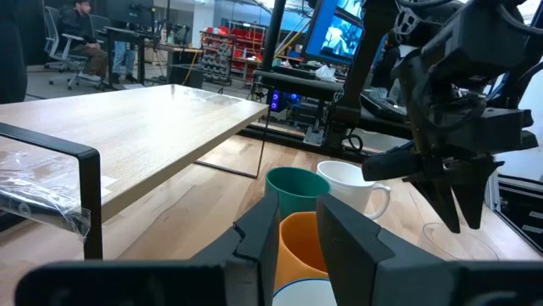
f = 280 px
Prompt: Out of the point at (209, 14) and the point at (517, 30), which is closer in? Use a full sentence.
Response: Of the two, the point at (209, 14) and the point at (517, 30), the one nearest the camera is the point at (517, 30).

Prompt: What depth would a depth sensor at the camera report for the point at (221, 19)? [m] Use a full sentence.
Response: The point at (221, 19) lies at roughly 3.63 metres from the camera.

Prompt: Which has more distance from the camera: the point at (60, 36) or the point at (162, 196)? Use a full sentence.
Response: Between the point at (60, 36) and the point at (162, 196), the one that lies farther from the camera is the point at (60, 36).

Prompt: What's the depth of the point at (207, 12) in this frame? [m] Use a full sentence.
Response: Relative to the camera, the point at (207, 12) sits at a depth of 3.60 metres.

